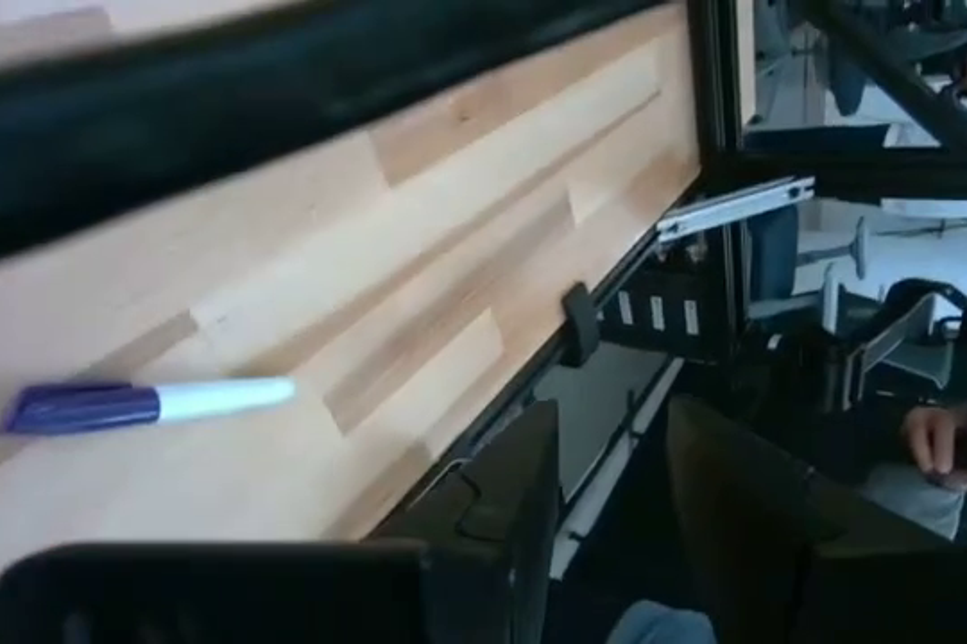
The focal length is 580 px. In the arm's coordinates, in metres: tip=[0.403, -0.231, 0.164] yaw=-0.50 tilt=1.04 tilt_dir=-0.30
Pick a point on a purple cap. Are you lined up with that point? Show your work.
Purple cap: at (151, 403)
Spot straight below the gripper: (167, 339)
Gap right in the image ~ -0.010 m
Gap up in the image ~ -0.019 m
Image right, in the arm's axes = (cos(yaw), sin(yaw)) = (cos(-0.50), sin(-0.50)) = (0.878, -0.479)
Image up, in the arm's axes = (-sin(yaw), cos(yaw)) = (0.479, 0.878)
Move = gap right * image right + gap up * image up = -0.010 * (0.878, -0.479) + (-0.019) * (0.479, 0.878) = (-0.018, -0.012) m
New position = tip + move = (0.403, -0.231) + (-0.018, -0.012) = (0.385, -0.243) m
Distance to move = sqrt((-0.018)**2 + (-0.012)**2) = 0.022 m
Lined up (within 0.02 m)? 0.022 >= 0.02, so no
